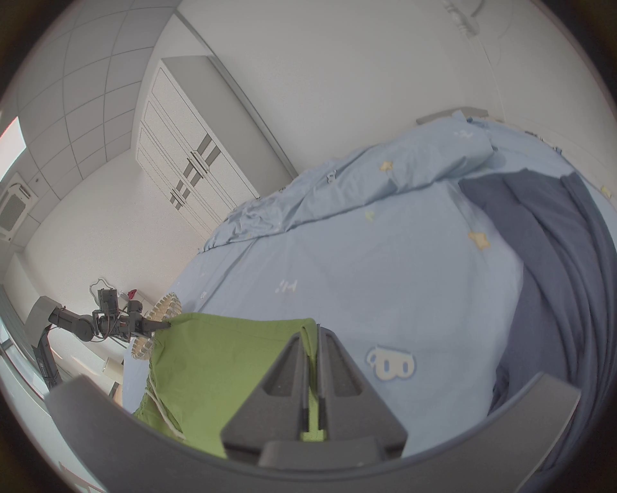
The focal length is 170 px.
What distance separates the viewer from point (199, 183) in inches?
54.06

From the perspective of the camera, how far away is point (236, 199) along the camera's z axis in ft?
4.52

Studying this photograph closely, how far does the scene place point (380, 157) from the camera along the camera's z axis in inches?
15.46

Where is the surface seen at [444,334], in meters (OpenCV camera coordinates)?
(0.139, 0.089, 0.126)

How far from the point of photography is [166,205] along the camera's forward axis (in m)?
1.87

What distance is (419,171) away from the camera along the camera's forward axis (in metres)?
0.31

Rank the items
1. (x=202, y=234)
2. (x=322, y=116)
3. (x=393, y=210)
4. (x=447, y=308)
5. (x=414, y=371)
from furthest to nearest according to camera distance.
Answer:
(x=202, y=234) > (x=322, y=116) > (x=393, y=210) > (x=447, y=308) > (x=414, y=371)

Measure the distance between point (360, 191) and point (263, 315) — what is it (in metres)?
0.36

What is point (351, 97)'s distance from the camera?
3.051 ft

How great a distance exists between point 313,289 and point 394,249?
0.485ft

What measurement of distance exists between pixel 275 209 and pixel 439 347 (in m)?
0.58

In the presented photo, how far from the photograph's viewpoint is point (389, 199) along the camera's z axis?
1.172ft

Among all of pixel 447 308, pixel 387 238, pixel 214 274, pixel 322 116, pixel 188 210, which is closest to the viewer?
pixel 447 308

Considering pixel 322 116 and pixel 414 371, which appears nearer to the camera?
pixel 414 371

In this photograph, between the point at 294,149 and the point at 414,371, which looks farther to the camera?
the point at 294,149

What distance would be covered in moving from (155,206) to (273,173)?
74.71 inches

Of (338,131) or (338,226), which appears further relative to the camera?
(338,131)

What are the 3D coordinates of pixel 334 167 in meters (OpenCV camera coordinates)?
(0.090, -0.268, 0.523)

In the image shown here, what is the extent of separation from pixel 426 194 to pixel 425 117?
1064mm

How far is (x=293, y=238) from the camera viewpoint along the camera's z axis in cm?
46.0

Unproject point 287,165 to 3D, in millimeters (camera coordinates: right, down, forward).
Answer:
(-196, -793, 1519)

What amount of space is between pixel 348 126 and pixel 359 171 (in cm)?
100.6

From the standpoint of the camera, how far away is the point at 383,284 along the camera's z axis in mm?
212
